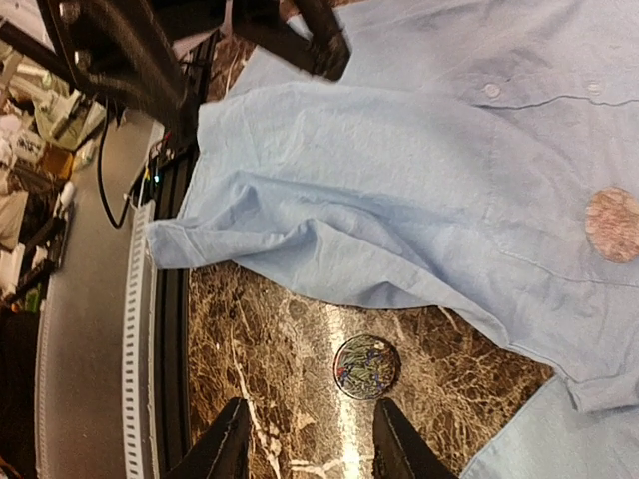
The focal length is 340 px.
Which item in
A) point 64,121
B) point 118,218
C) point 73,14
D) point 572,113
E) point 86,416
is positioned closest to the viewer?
point 73,14

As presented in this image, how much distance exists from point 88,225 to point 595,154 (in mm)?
703

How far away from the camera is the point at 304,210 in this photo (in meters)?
0.264

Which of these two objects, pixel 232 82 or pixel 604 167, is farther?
pixel 232 82

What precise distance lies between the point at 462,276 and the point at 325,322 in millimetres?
103

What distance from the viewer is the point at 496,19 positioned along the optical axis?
0.772 ft

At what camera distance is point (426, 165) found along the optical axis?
0.213m

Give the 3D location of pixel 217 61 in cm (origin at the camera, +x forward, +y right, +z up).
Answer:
(49.1, -15.1, 29.0)

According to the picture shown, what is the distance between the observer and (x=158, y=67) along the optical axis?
65mm

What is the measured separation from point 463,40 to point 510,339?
25.2cm

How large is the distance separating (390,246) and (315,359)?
0.341 feet

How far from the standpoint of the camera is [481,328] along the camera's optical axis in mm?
168

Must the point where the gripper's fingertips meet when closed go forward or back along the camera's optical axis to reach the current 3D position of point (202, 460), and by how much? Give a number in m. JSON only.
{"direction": "back", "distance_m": 0.033}

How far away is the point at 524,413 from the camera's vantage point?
15.3cm

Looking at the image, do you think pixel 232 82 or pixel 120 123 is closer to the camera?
pixel 232 82

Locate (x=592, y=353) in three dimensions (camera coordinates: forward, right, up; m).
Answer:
(0.142, 0.161, -0.065)

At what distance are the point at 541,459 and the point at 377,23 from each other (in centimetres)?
40.7

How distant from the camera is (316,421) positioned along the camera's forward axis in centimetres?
22.0

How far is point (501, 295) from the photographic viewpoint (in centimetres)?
17.4

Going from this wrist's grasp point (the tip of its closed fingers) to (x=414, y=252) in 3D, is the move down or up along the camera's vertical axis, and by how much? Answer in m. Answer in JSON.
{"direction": "up", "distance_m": 0.044}

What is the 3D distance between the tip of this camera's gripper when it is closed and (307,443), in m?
0.155

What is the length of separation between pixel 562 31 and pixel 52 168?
1033 mm

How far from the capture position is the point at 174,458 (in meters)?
0.270

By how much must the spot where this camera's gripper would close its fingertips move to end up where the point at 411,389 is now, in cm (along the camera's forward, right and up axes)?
(10.2, 6.4, -4.3)

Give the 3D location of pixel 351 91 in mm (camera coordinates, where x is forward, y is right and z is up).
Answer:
(248, 32, 116)

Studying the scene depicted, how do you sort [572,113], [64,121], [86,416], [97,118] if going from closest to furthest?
[572,113]
[86,416]
[97,118]
[64,121]

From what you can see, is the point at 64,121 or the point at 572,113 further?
the point at 64,121
